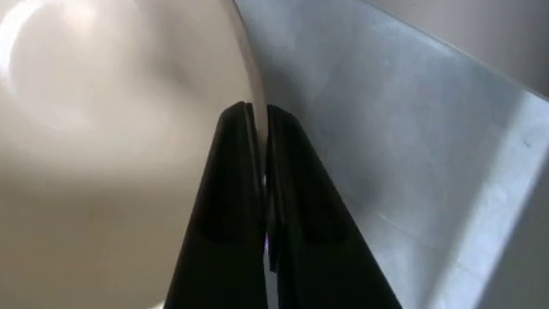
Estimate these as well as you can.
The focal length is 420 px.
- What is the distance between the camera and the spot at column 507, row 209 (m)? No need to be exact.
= 0.60
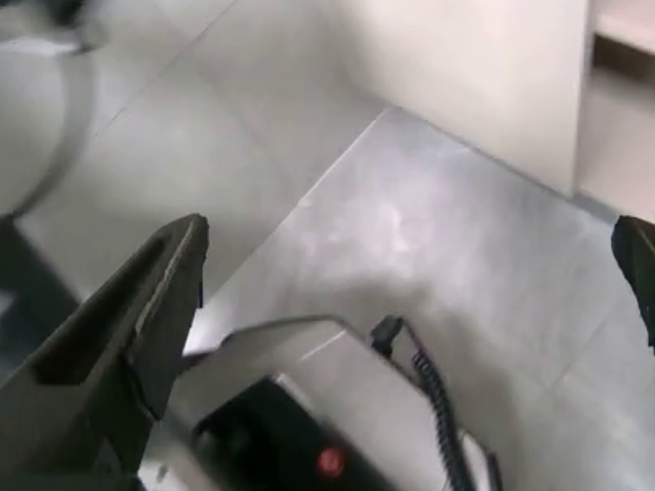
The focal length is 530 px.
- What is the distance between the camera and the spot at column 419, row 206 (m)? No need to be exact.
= 0.90
